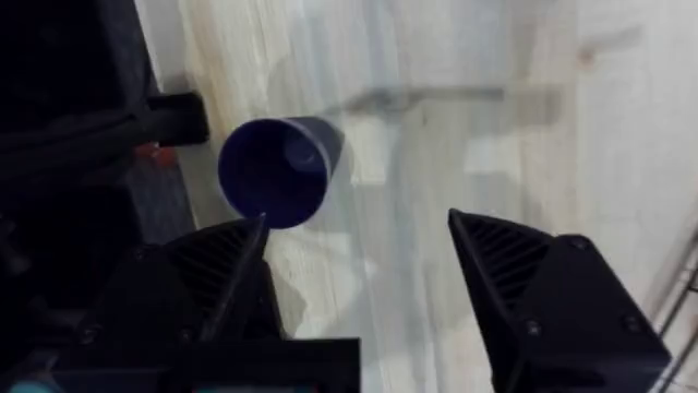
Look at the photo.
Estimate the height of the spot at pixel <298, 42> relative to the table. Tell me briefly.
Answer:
It's 0.0 cm up.
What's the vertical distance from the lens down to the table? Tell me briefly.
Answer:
It's 34.7 cm up.
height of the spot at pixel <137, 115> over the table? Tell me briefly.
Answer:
Its height is 7.6 cm.
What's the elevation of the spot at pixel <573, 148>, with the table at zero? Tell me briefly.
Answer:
Its height is 0.0 cm.
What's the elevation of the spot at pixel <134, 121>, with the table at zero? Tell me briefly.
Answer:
It's 8.0 cm up.
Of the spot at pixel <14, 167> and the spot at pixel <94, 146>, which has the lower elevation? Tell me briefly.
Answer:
It's the spot at pixel <94, 146>.
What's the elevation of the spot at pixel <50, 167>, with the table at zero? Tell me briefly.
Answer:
It's 14.7 cm up.
